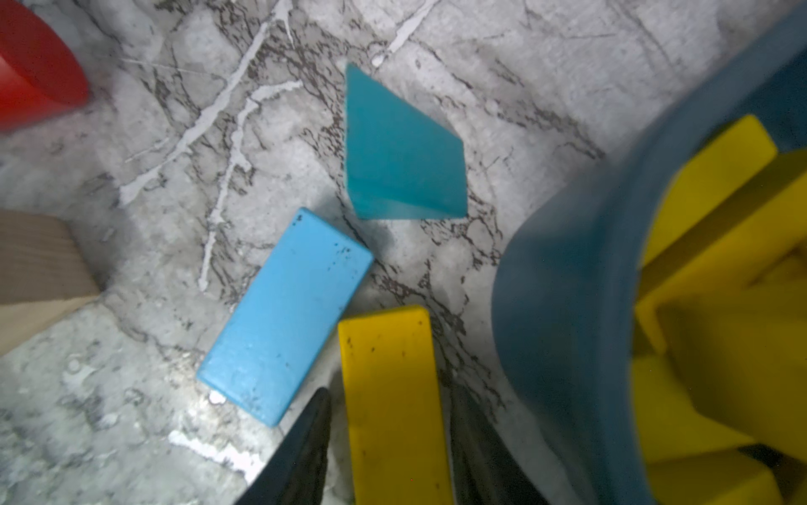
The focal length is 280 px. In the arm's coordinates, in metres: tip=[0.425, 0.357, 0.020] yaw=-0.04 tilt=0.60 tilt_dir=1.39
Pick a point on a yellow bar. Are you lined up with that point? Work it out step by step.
Yellow bar: at (384, 346)
Where the gripper would land if lowered vertically: (394, 406)
Offset right in the picture ≈ -0.005 m
Offset up in the picture ≈ 0.021 m
Picture right, in the arm's axes = (cos(yaw), sin(yaw)) = (cos(-0.04), sin(-0.04)) = (0.999, -0.040)
Picture up, in the arm's axes = (-sin(yaw), cos(yaw)) = (0.040, 0.999)
Move = offset right × picture right + offset up × picture up = -0.005 × (0.999, -0.040) + 0.021 × (0.040, 0.999) = (-0.004, 0.021) m
Goal = tip + move = (0.425, 0.357) + (-0.004, 0.021) = (0.421, 0.378) m
Distance to move = √((-0.004)² + 0.021²) = 0.021 m
Lined up (within 0.02 m)? 0.021 ≥ 0.02, so no
